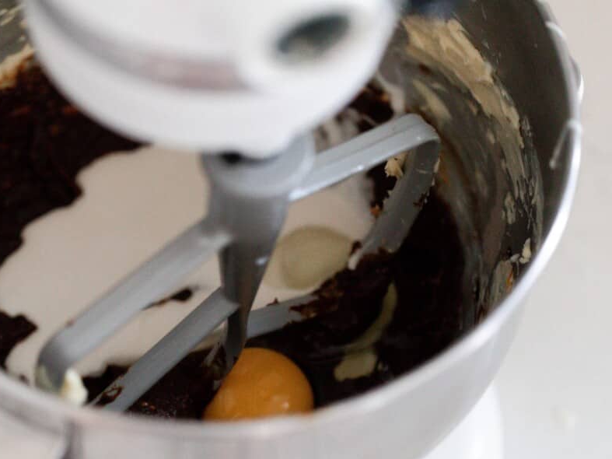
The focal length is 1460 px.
**For the metal paddle blade and the raw egg, whose distance to the camera is larger?**
The raw egg.

**What does the metal paddle blade measure lengthwise? Use millimeters.**
Approximately 137 mm.

